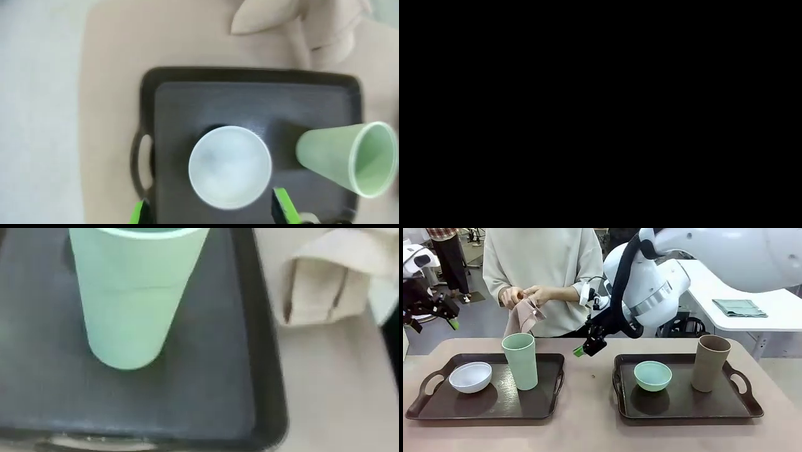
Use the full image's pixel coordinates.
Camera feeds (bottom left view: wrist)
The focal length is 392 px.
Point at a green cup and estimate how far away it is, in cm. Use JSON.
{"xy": [140, 251], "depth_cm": 19.1}
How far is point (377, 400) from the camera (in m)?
0.34
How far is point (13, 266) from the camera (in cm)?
36.3
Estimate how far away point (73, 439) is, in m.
0.29
